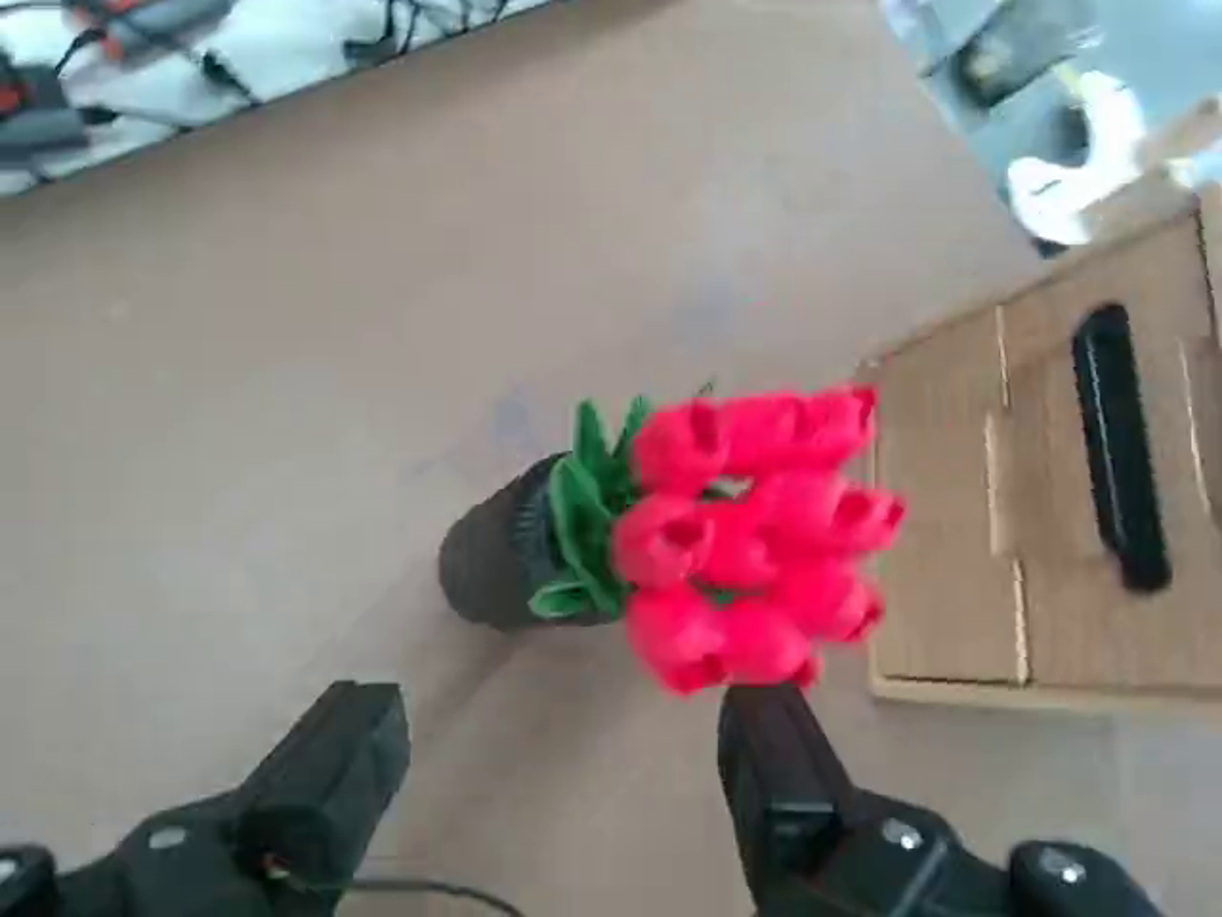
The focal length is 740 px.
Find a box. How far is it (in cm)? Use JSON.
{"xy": [1051, 421], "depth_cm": 55.0}
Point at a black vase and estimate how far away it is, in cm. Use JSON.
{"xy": [499, 553], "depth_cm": 40.1}
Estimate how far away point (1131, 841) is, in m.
0.764
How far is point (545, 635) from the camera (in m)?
0.565
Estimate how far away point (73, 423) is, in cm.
47.2
